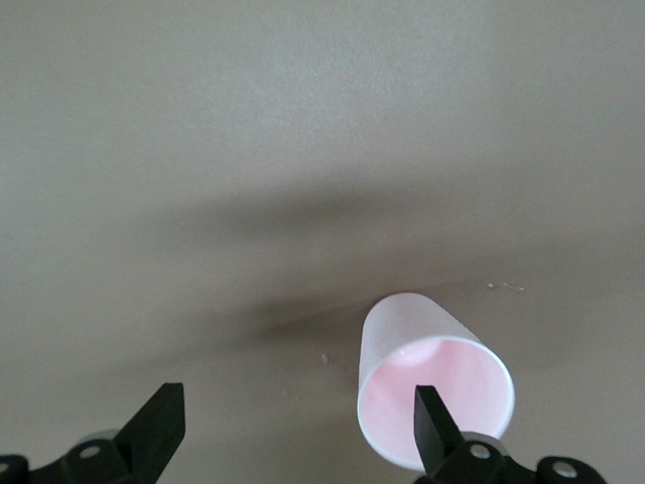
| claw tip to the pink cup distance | 0.071m |
